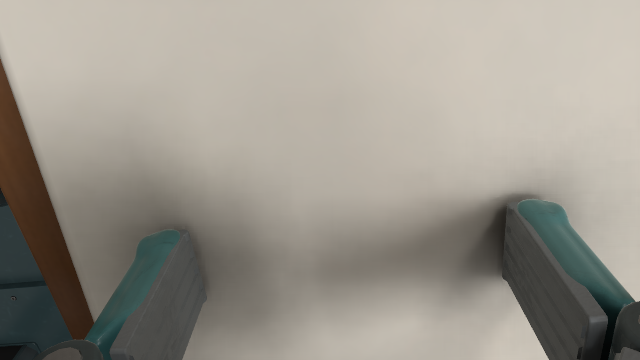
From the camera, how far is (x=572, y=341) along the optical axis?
9.7cm

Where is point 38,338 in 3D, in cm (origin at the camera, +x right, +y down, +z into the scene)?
(-50.2, 28.3, 87.8)

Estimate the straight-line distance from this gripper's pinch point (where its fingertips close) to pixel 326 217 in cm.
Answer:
1.3

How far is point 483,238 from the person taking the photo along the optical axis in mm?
137

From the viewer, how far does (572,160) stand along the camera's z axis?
127 millimetres

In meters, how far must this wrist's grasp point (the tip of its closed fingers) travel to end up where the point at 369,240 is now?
0.009

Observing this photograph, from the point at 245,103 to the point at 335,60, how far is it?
25mm

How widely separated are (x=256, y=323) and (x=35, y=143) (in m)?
0.080

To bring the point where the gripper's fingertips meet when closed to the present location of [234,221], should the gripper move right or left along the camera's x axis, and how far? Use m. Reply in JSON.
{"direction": "left", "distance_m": 0.032}

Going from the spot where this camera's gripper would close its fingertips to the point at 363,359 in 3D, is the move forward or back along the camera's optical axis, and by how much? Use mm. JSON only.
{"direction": "forward", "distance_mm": 20}

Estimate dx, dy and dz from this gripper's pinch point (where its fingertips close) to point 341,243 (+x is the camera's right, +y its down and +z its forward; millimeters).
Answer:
(-2, -4, 4)

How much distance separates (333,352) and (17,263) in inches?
33.14

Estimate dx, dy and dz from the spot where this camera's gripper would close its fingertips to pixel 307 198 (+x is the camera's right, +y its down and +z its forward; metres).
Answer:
(-0.011, -0.017, -0.001)

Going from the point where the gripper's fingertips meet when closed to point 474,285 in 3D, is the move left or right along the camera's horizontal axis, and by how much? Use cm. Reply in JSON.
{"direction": "right", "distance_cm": 3.7}

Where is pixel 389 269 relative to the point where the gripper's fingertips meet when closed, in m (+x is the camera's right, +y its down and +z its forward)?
(0.012, 0.004, 0.007)

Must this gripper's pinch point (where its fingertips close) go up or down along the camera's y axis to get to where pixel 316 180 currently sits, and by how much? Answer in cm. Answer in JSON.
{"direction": "up", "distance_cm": 2.2}

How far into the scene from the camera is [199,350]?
0.507 ft

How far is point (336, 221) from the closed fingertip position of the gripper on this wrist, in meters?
0.011

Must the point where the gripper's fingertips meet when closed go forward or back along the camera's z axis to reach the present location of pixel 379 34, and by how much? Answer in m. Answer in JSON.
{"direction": "back", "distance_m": 0.017}

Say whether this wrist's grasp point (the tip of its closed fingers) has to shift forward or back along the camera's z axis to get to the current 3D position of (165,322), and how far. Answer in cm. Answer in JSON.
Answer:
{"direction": "back", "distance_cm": 2.0}
